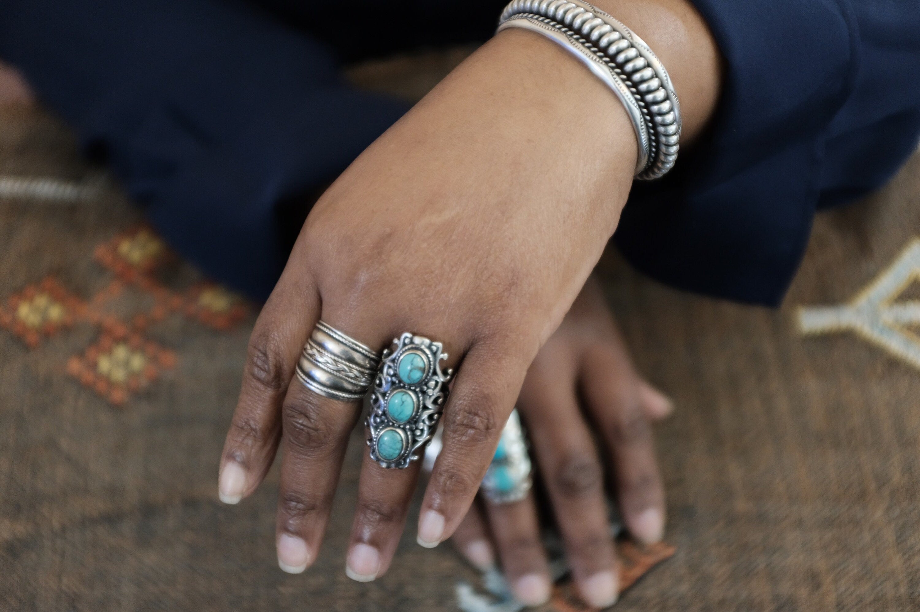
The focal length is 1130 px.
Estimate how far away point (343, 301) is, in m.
0.291
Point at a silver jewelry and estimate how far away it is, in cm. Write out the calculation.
Position in the image: (407, 399)
Edges: (389, 467), (422, 338)
Size in pixels = √((422 - 389)² + (467 - 338)²) = 133 px
True size ≈ 3.5 cm
Depth = focal length × true size / size in pixels = 1130 × 3.5 / 133 = 29.7 cm
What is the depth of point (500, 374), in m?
0.293
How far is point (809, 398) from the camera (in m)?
0.398
